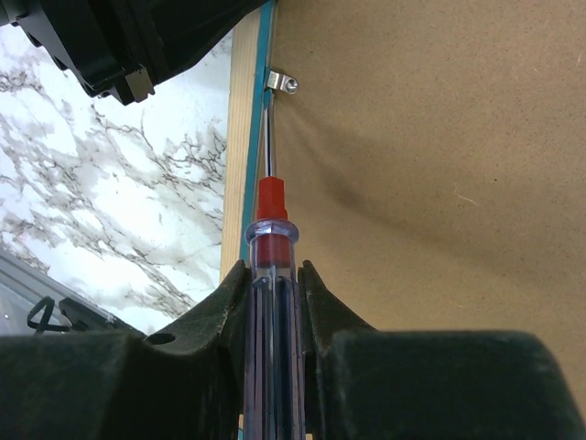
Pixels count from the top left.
(1) Give me the range from the camera to the point at x=558, y=114. A rough figure will do.
Solution: 13 cm
(2) What's the range from the camera to the point at x=226, y=245? A rough figure will do.
Solution: 25 cm
(3) Depth order question: does the point at x=473, y=243 come after the point at x=493, y=57 going away from the camera? (yes/no)
Solution: Yes
(4) What's the length of the vector from the point at x=493, y=57 to the point at x=473, y=243? A rough figure will do.
Solution: 8 cm
(5) Is the point at x=569, y=327 more than 31 cm from where the picture was taken? (yes/no)
Solution: No
(6) How far is the point at x=200, y=34 from where the picture was taken? A rough figure will do.
Solution: 13 cm
